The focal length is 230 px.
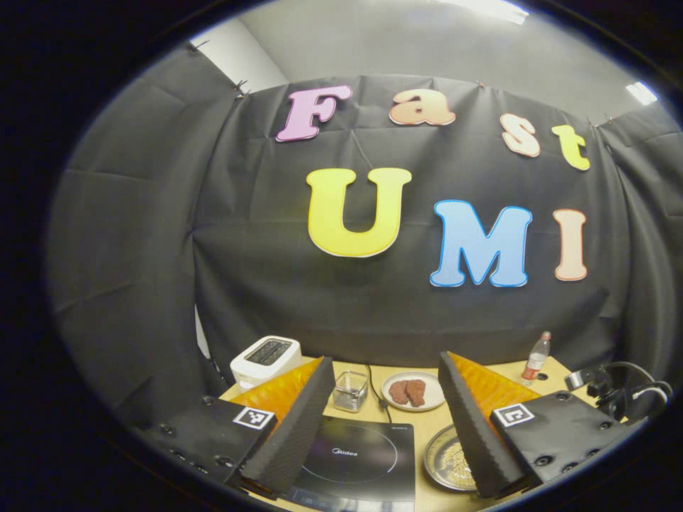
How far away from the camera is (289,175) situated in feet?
2.61

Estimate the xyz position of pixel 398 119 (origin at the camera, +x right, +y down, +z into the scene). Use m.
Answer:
(0.191, -0.602, 0.713)

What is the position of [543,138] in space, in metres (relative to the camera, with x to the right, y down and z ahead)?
(0.842, -0.611, 0.558)

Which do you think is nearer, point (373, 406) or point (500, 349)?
point (373, 406)

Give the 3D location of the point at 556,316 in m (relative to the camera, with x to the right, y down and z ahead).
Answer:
(0.837, 0.282, 0.568)

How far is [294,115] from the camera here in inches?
31.24

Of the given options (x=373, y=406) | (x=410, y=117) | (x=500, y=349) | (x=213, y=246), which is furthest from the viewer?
(x=213, y=246)

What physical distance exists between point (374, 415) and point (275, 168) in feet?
3.31

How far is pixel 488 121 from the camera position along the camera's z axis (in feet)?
2.03

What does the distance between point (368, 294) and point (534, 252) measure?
63.6 centimetres

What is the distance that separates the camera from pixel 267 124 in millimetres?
797

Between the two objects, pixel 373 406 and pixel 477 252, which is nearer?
pixel 373 406

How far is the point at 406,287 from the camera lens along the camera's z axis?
72.7 centimetres

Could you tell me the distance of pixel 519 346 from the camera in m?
0.61

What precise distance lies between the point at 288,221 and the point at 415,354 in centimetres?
71.8

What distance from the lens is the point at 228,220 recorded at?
849 mm

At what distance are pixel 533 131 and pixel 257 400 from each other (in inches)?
47.94

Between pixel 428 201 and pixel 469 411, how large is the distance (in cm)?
73.3

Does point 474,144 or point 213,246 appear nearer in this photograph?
point 474,144

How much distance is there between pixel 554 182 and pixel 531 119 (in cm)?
37.7

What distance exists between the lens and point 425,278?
0.71 metres

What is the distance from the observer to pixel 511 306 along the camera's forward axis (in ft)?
2.06

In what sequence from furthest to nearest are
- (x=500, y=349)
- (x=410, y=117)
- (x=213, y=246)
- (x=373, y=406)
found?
(x=213, y=246) → (x=410, y=117) → (x=500, y=349) → (x=373, y=406)
